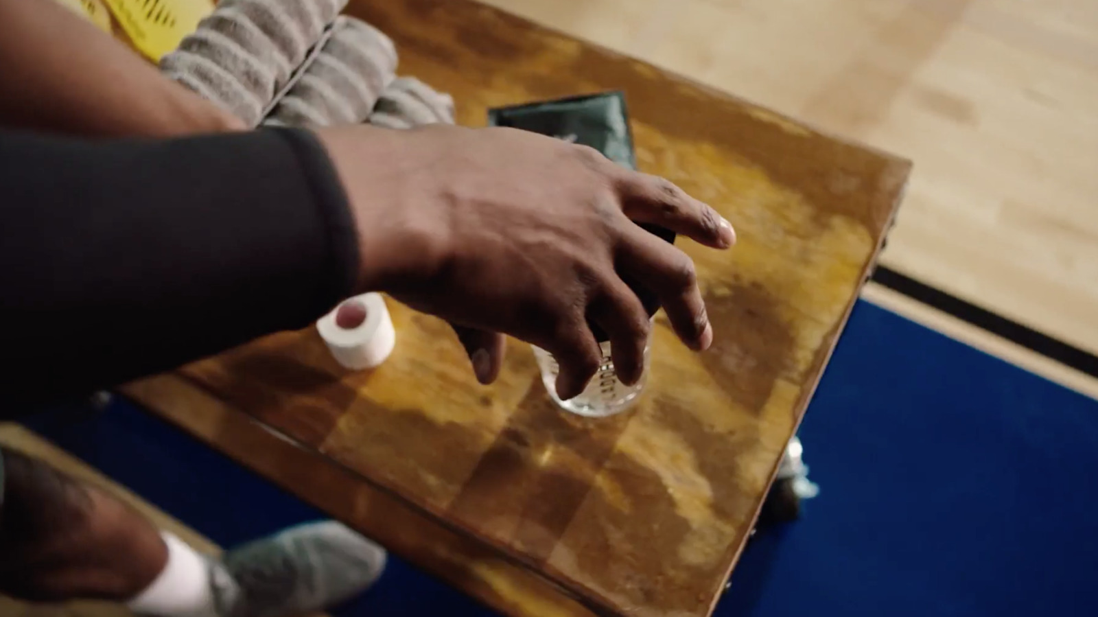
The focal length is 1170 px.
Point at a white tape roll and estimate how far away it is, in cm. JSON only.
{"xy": [361, 335], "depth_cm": 83.4}
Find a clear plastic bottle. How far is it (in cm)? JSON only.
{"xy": [596, 389], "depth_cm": 81.2}
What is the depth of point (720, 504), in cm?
79.3
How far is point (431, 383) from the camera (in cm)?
85.5
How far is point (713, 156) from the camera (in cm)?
93.6
